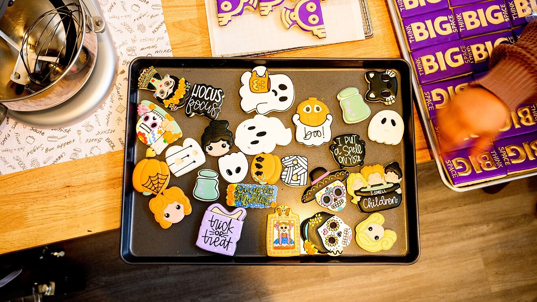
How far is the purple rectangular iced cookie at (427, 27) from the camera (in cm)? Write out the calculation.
Endpoints: (404, 34), (455, 21)
Physical size: about 12.2 cm
Apparent size = sqrt((455 - 404)^2 + (34 - 21)^2) = 53 px
Focal length: about 330 px
Depth = focal length * physical size / apparent size = 330 * 12.2 / 53 = 76.0 cm
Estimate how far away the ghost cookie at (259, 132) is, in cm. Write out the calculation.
Endpoints: (235, 135), (292, 135)
Physical size: about 13.0 cm
Apparent size = 292 - 235 = 57 px
Depth = focal length * physical size / apparent size = 330 * 13.0 / 57 = 75.3 cm
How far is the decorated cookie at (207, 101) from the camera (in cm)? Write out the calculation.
Endpoints: (200, 83), (191, 117)
Physical size: about 7.8 cm
Apparent size = sqrt((200 - 191)^2 + (117 - 83)^2) = 35 px
Depth = focal length * physical size / apparent size = 330 * 7.8 / 35 = 73.5 cm
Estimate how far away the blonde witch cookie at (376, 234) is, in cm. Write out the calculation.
Endpoints: (365, 219), (388, 249)
Physical size: about 8.4 cm
Apparent size = sqrt((388 - 365)^2 + (249 - 219)^2) = 38 px
Depth = focal length * physical size / apparent size = 330 * 8.4 / 38 = 72.9 cm
